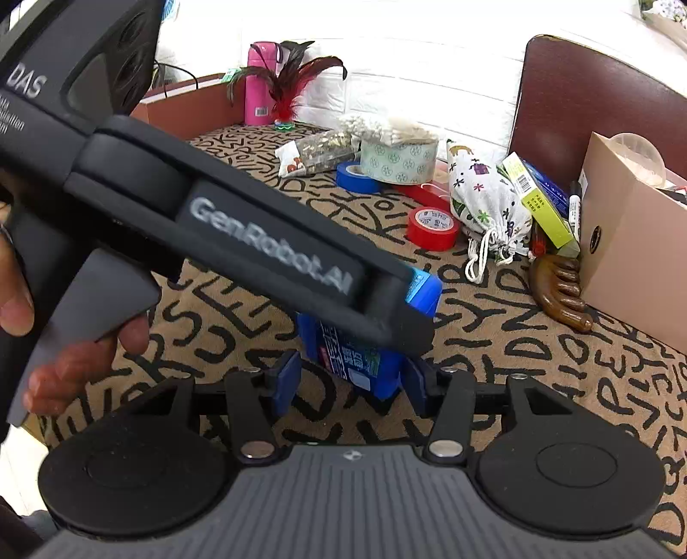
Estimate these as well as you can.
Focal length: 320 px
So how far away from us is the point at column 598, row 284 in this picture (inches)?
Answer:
Estimated at 8.3 in.
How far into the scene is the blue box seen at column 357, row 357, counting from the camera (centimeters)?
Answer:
The camera is 14.6 cm from the blue box seen at column 357, row 357.
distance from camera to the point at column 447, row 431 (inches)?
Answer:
2.5 in, roughly.
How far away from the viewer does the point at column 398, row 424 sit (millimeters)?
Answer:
It's about 152 mm away.
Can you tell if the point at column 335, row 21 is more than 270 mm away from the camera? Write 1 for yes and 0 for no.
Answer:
1
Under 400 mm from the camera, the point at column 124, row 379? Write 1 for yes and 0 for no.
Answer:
1
